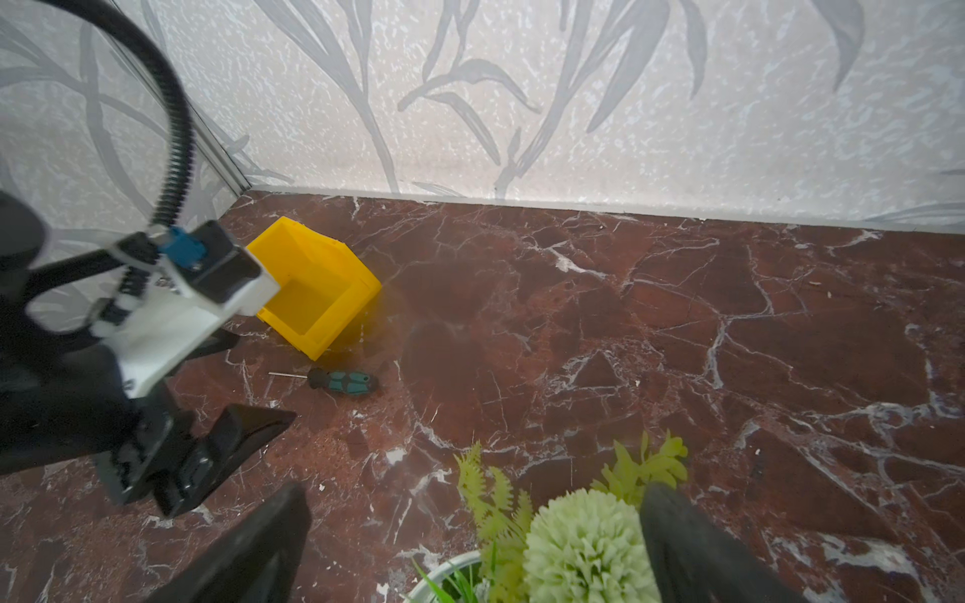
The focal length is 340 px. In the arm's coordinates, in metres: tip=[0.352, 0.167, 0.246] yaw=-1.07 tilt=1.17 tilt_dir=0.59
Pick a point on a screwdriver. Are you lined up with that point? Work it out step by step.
Screwdriver: at (357, 384)
Going straight down, the gripper lands at: (514, 548)
Gap right in the picture ~ -0.175 m
Gap up in the picture ~ 0.154 m
Picture right, in the arm's axes = (cos(yaw), sin(yaw)) = (cos(-1.07), sin(-1.07)) = (0.480, -0.877)
Picture up, in the arm's axes = (-sin(yaw), cos(yaw)) = (0.877, 0.480)
Move = gap right * picture right + gap up * picture up = -0.175 * (0.480, -0.877) + 0.154 * (0.877, 0.480) = (0.051, 0.227) m
Goal = tip + move = (0.352, 0.167) + (0.051, 0.227) = (0.403, 0.394) m
Length of the move = sqrt(0.051**2 + 0.227**2) = 0.233 m
Lined up (within 0.02 m)? 0.233 >= 0.02, so no
